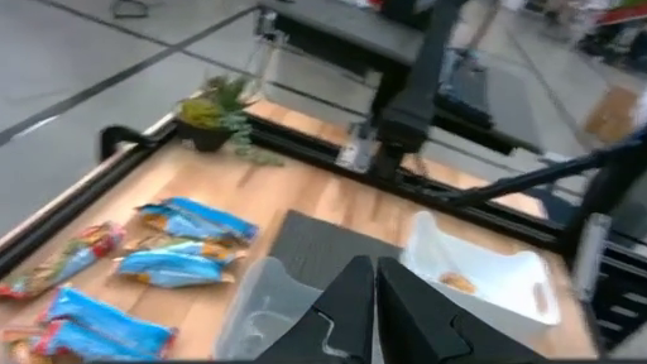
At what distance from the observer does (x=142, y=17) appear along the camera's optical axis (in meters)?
3.277

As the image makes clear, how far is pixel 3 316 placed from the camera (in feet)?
1.282

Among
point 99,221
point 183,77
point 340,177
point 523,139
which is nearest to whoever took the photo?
point 99,221

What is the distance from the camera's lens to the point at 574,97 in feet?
14.211

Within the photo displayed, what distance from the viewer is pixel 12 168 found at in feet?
5.528

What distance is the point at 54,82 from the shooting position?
88.84 inches

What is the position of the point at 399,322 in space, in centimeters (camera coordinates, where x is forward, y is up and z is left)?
(7.6, -2.7, -1.5)

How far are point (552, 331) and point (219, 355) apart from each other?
1.559 feet

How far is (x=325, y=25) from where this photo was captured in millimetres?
979

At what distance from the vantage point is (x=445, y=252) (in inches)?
23.45

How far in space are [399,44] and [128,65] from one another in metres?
2.157

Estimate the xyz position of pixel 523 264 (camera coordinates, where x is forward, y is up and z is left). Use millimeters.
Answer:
(577, -120, -291)

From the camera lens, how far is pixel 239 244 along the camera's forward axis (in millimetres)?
549

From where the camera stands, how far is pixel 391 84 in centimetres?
99.6

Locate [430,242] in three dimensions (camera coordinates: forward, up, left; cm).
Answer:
(58.8, -8.8, -15.6)

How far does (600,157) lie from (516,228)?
0.186 meters

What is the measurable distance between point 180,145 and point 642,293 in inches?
34.40

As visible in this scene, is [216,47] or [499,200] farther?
[216,47]

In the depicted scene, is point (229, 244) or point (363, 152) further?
point (363, 152)

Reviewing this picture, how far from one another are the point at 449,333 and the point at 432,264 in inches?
21.82

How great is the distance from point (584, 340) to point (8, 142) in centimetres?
217.4

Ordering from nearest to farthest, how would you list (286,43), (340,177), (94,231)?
(94,231)
(340,177)
(286,43)
